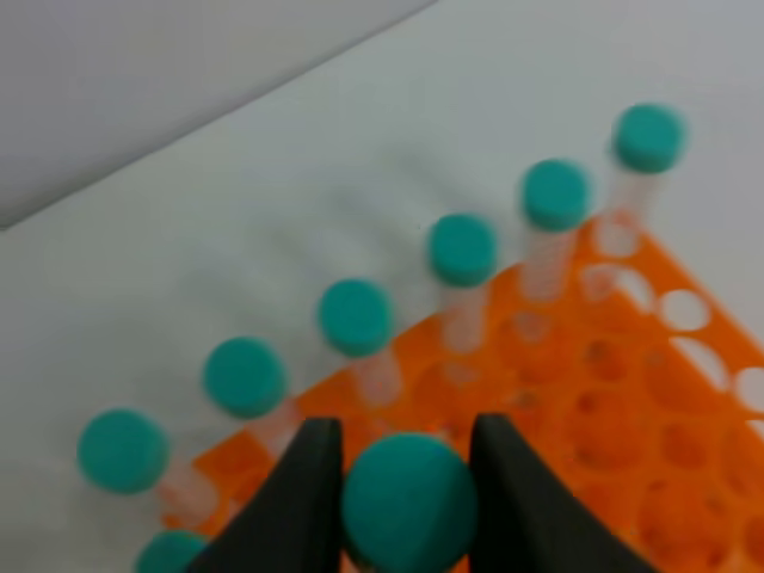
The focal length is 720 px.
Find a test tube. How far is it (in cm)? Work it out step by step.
Location: (245, 375)
Edges: (234, 416), (282, 366)
Span in the image = sqrt((282 - 234)^2 + (416 - 366)^2) = 69 px
Physical span ≈ 1.8 cm
Depth = focal length * physical span / span in the image = 720 * 1.8 / 69 = 18.8 cm
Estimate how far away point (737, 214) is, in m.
0.359
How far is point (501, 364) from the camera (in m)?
0.271
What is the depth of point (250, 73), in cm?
40.1
